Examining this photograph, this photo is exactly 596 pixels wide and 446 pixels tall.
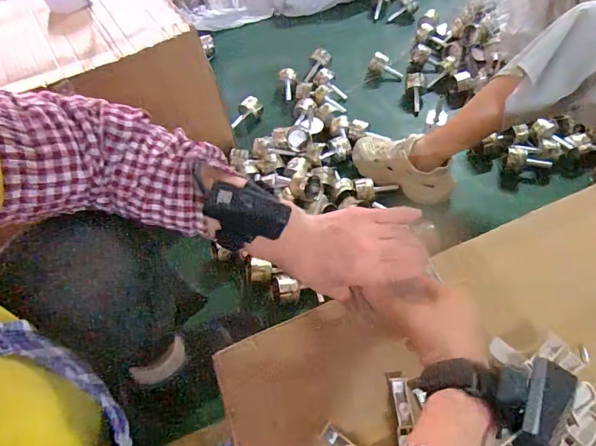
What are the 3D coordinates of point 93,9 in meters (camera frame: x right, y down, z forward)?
(-0.402, -0.422, 0.791)

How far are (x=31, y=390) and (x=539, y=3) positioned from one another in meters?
1.227

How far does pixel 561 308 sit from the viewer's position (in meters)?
0.447

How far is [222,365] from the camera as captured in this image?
447 mm

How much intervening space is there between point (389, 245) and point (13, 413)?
0.304 meters

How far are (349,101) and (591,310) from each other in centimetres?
84.1

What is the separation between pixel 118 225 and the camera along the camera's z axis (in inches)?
18.59

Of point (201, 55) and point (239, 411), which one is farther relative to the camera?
point (201, 55)

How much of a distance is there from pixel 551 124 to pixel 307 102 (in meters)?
0.607

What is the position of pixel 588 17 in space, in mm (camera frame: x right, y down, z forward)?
(474, -336, 606)

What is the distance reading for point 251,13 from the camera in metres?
1.352

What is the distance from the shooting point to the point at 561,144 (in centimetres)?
91.0

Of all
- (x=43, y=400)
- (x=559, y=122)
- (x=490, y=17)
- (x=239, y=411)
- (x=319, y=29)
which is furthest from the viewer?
(x=319, y=29)

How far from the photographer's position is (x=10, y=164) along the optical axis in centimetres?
28.3

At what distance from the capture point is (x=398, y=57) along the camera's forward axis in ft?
4.247

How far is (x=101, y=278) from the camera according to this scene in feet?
1.610

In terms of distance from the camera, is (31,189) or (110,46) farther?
(110,46)

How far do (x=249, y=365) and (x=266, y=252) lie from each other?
0.458ft

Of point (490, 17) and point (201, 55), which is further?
point (490, 17)

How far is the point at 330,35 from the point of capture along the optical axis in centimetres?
138.1

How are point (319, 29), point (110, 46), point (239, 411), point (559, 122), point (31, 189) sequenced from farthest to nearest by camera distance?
point (319, 29), point (559, 122), point (110, 46), point (239, 411), point (31, 189)

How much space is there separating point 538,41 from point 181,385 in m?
0.869

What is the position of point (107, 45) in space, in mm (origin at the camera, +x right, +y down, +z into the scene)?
(-343, -322, 726)
